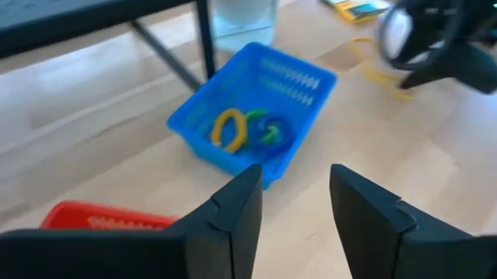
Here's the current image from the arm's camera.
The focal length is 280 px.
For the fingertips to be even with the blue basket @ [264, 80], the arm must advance 25 cm.
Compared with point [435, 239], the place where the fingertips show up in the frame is higher.
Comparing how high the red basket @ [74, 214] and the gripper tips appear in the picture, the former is lower.
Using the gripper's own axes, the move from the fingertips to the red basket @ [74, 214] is 15 cm to the left, 7 cm down and 7 cm forward.
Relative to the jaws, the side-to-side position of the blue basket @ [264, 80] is 2 cm to the left.
